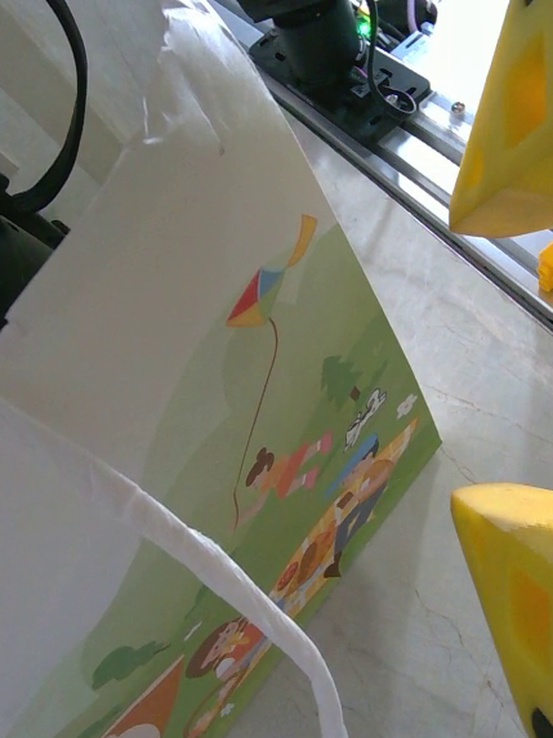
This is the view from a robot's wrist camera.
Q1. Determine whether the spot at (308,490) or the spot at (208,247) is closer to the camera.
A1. The spot at (208,247)

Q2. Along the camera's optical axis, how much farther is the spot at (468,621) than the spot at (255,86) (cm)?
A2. 17.0 cm

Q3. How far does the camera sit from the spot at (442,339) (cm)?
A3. 31.7 cm

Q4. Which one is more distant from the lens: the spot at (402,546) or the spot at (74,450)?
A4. The spot at (402,546)

